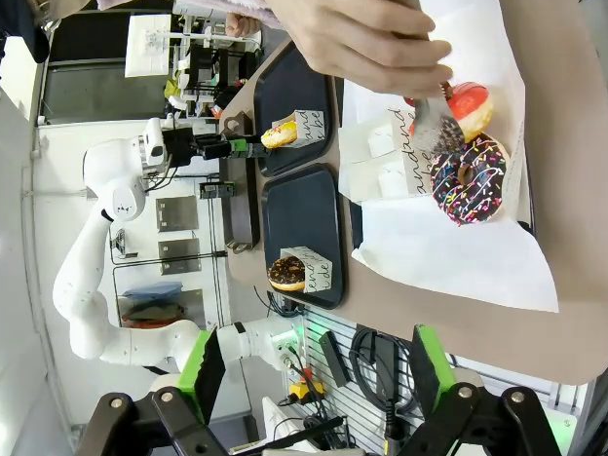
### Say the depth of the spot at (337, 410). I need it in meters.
0.929 meters

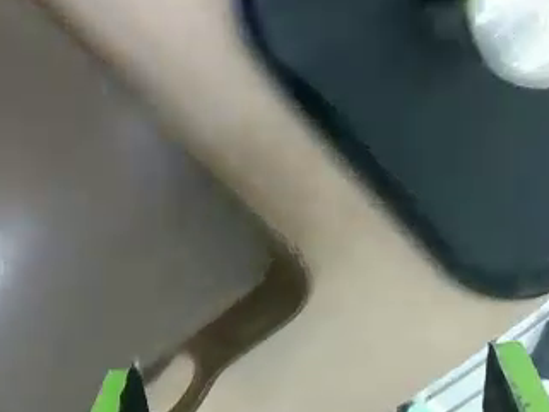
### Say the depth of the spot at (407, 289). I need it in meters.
0.354 meters

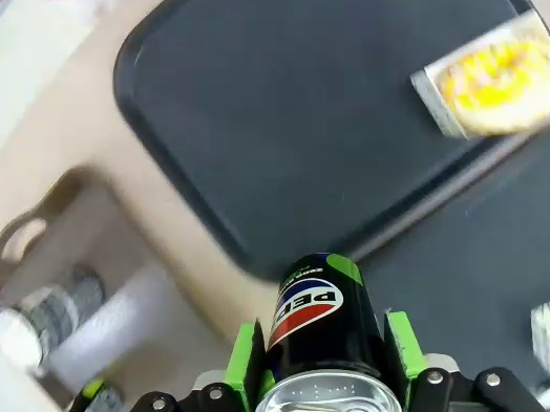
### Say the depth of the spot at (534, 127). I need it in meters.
0.270 meters

